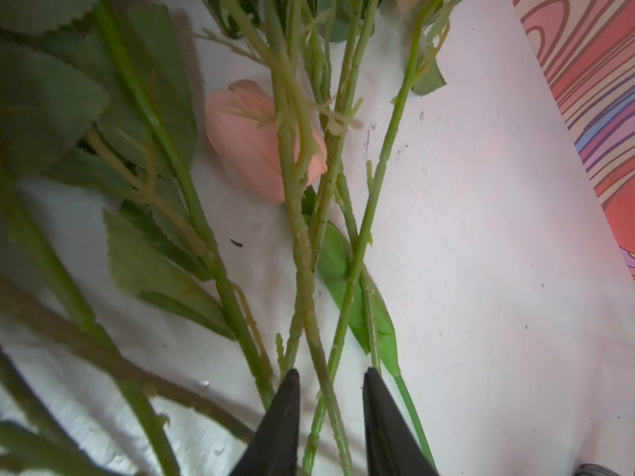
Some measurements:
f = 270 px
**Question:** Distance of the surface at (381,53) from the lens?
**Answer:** It's about 0.155 m away.

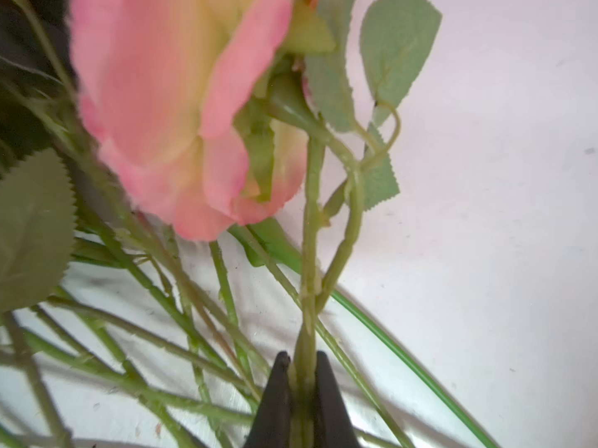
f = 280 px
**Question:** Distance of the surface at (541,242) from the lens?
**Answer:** It's about 0.170 m away.

